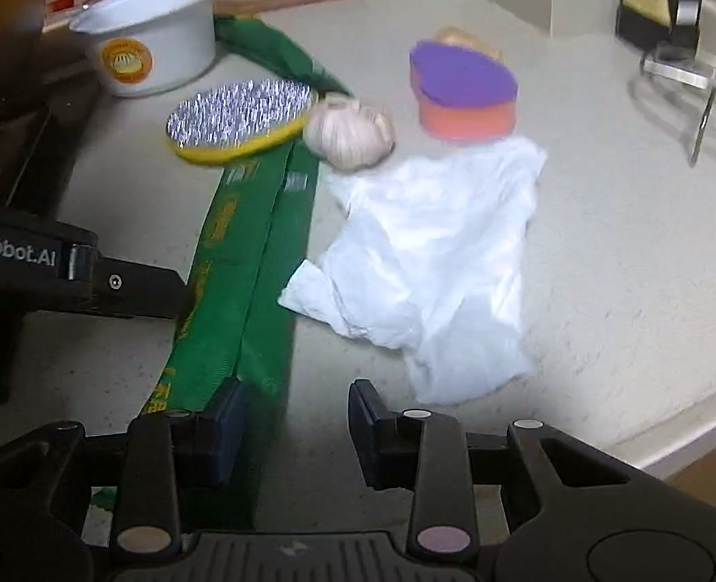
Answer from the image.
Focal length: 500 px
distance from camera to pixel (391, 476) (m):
0.097
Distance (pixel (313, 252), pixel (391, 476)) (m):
0.166
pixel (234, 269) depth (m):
0.217
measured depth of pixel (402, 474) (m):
0.097
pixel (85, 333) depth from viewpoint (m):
0.221
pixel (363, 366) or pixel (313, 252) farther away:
pixel (313, 252)
